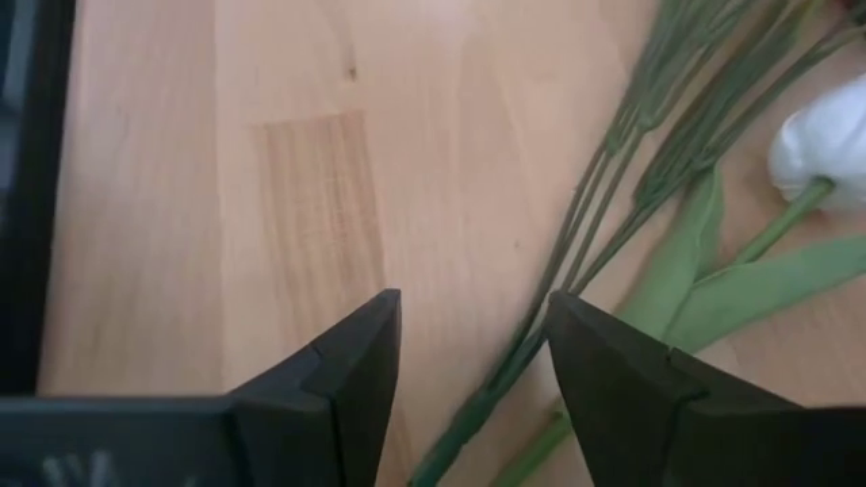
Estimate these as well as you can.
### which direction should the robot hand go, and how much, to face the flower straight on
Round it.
Right: 10 cm / up: 4 cm

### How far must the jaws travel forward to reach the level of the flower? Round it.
Roughly 3 cm

